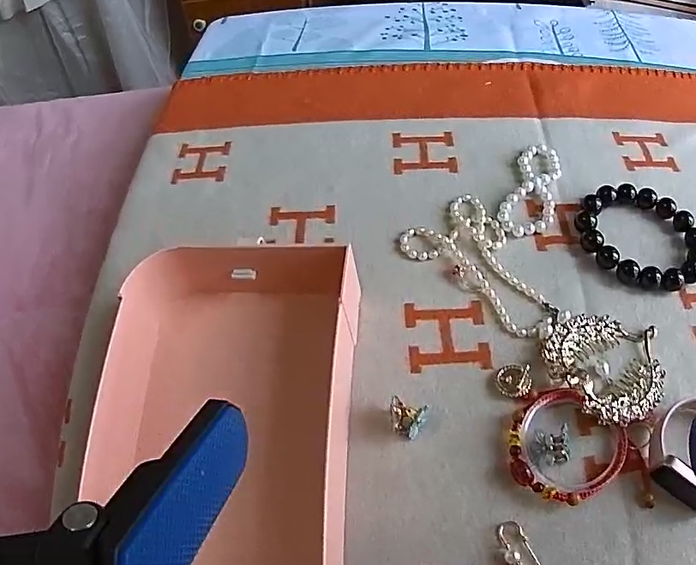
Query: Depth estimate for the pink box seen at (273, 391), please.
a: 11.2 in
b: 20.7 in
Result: a: 11.2 in
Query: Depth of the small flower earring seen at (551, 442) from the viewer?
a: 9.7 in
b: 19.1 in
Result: a: 9.7 in
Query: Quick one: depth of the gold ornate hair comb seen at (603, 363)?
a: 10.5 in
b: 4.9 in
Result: a: 10.5 in
